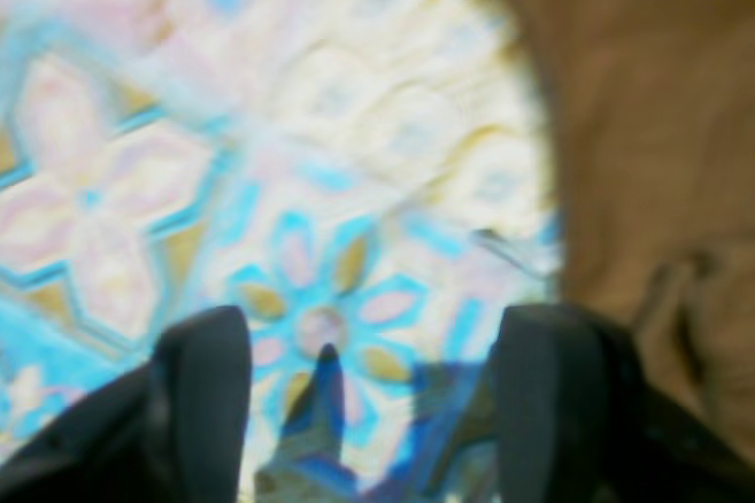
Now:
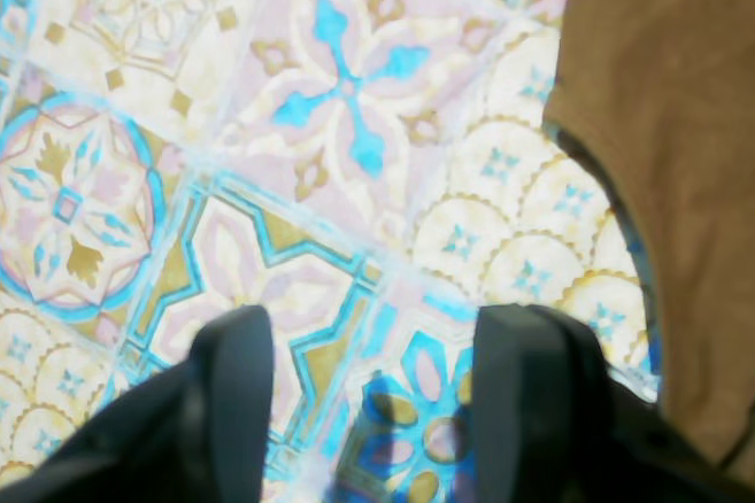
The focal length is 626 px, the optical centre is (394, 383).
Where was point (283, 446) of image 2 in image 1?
[138, 357]
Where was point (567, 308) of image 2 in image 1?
[450, 173]
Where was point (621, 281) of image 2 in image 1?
[511, 140]
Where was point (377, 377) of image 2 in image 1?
[240, 267]
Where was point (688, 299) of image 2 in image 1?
[585, 157]
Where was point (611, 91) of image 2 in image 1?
out of view
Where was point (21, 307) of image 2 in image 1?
out of view
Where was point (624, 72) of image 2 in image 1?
out of view
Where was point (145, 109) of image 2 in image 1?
out of view
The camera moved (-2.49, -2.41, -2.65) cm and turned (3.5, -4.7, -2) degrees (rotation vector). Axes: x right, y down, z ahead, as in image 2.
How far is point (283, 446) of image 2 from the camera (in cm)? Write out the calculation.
Same point in image 1: (138, 357)
Lens distortion: small
With the camera's turn undone = (138, 357) rotated by (-3.5, 4.7, 2) degrees = (197, 388)
Shift in x = 197 - 283 = -86 px
Pixels from centre = 197 - 394 = -197 px
Depth = (focal length × move right - pixels from centre × move ahead) / shift = (626 × (-2.49) - (-197) × (-2.65)) / (-86) = (-1558.74 - 522.05) / (-86) = -2080.79 / (-86) = 24.2 cm
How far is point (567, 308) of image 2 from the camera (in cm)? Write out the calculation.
Same point in image 1: (450, 173)
Lens distortion: small
With the camera's turn undone = (450, 173) rotated by (-3.5, 4.7, 2) degrees = (507, 216)
Shift in y = 216 - 308 = -92 px
Pixels from centre = 216 - 383 = -167 px
Depth = (focal length × move down - pixels from centre × move ahead) / shift = (626 × (-2.41) - (-167) × (-2.65)) / (-92) = (-1508.66 - 442.55) / (-92) = -1951.21 / (-92) = 21.2 cm
